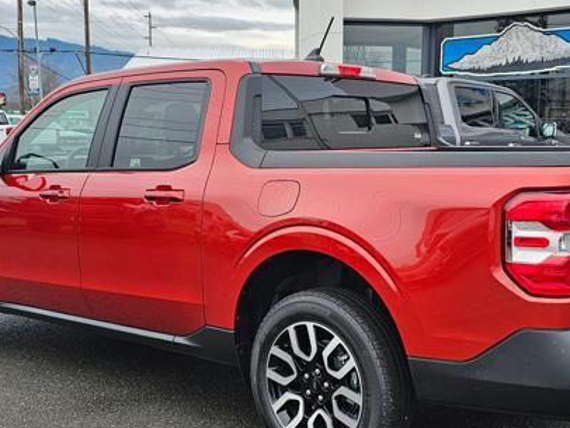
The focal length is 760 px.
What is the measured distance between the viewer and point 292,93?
12.7 ft

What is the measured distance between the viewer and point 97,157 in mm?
4288

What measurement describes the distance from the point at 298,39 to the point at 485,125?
38.7ft

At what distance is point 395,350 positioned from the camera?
3.04 meters

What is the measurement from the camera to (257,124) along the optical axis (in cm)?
370

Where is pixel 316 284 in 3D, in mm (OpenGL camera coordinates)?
(150, -332, -3572)

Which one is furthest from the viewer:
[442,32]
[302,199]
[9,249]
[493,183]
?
[442,32]

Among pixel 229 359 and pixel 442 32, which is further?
pixel 442 32

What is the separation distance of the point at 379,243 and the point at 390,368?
502 mm

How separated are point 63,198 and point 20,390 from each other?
3.82 feet

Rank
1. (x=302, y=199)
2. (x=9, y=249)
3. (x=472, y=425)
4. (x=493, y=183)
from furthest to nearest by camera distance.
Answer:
(x=9, y=249) > (x=472, y=425) > (x=302, y=199) > (x=493, y=183)

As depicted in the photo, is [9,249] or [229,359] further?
[9,249]

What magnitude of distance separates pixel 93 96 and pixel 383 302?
234 centimetres

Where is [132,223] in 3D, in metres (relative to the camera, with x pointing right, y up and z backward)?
(-0.78, -0.05, -3.95)

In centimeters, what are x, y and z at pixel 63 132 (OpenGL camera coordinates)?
(-132, 48, -463)

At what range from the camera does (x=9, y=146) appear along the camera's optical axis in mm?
4887

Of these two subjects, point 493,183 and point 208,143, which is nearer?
point 493,183

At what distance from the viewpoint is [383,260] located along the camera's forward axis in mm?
2950

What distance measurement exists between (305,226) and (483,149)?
837 mm

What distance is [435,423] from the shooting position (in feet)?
12.7

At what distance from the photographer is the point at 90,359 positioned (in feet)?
16.7

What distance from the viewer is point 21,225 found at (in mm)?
4636

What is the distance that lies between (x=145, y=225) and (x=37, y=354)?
189 centimetres
